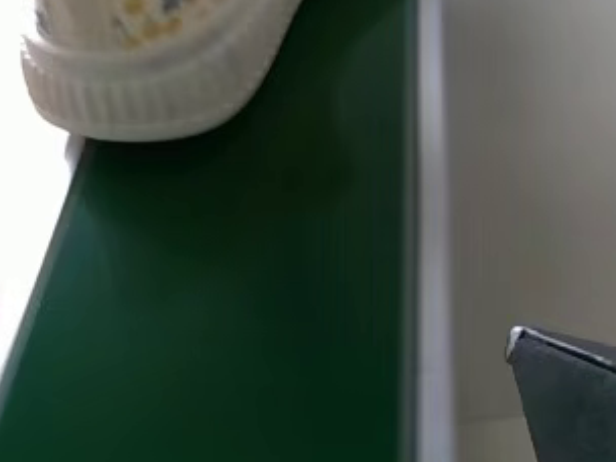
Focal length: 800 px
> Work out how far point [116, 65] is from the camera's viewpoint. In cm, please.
17.6 cm
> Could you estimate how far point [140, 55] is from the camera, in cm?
17.8 cm
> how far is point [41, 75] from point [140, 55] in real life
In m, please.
0.023 m
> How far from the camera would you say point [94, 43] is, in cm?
17.4 cm
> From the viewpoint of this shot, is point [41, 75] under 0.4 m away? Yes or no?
Yes
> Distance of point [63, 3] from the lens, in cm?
16.9 cm
